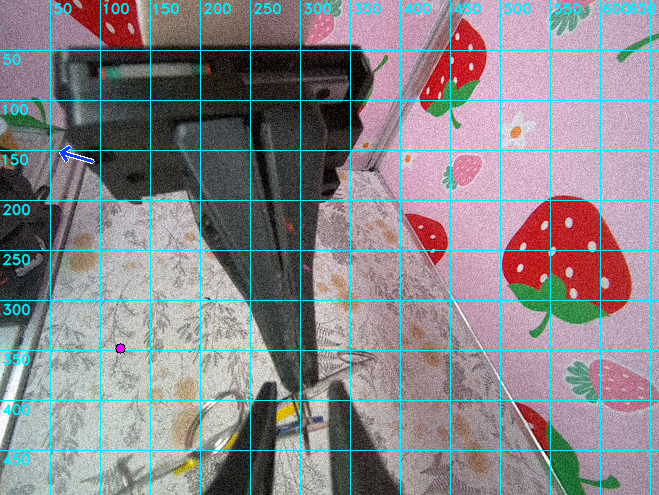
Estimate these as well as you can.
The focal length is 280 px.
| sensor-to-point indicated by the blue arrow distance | 50.2 cm |
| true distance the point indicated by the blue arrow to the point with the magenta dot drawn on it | 42.7 cm |
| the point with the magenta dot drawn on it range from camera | 35.8 cm |
